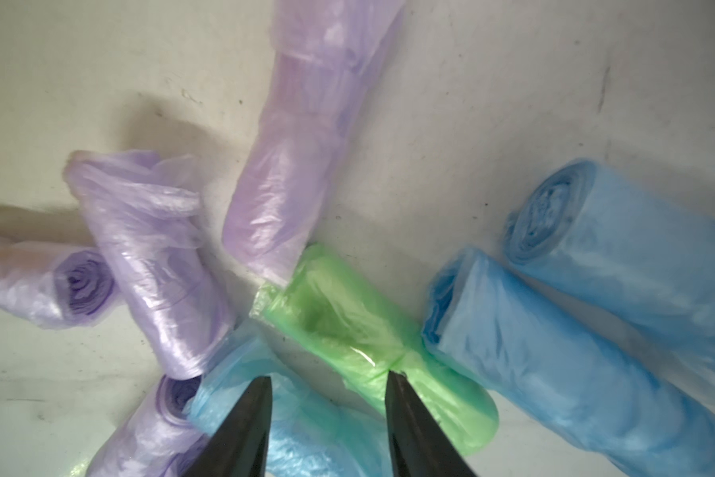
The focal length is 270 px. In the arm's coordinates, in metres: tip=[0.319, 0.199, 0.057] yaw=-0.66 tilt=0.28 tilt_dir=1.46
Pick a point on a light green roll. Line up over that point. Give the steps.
Light green roll: pixel (330, 310)
Where the gripper would land: (337, 356)
Gap right in the image ≈ -0.003 m
Gap up in the image ≈ 0.018 m
Image right, in the arm's axes = (cos(yaw), sin(yaw)) = (cos(-0.66), sin(-0.66)) = (0.790, -0.613)
Image up, in the arm's axes = (-sin(yaw), cos(yaw)) = (0.613, 0.790)
Move = gap right · image right + gap up · image up = -0.003 · (0.790, -0.613) + 0.018 · (0.613, 0.790) = (0.009, 0.016) m
Goal = tip + move = (0.319, 0.199) + (0.009, 0.016) = (0.328, 0.215) m
Length of the move = √(0.009² + 0.016²) = 0.018 m
Lined up before moving (within 0.02 m)? 0.018 < 0.02, so yes
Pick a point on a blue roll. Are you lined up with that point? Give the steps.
Blue roll: pixel (497, 332)
Where the gripper would land: (337, 356)
Gap right in the image ≈ 0.057 m
Gap up in the image ≈ 0.020 m
Image right, in the arm's axes = (cos(yaw), sin(yaw)) = (cos(-0.66), sin(-0.66)) = (0.790, -0.613)
Image up, in the arm's axes = (-sin(yaw), cos(yaw)) = (0.613, 0.790)
Move = gap right · image right + gap up · image up = 0.057 · (0.790, -0.613) + 0.020 · (0.613, 0.790) = (0.057, -0.019) m
Goal = tip + move = (0.319, 0.199) + (0.057, -0.019) = (0.376, 0.180) m
Length of the move = √(0.057² + (-0.019)²) = 0.060 m
Lined up (within 0.02 m)? 0.060 ≥ 0.02, so no
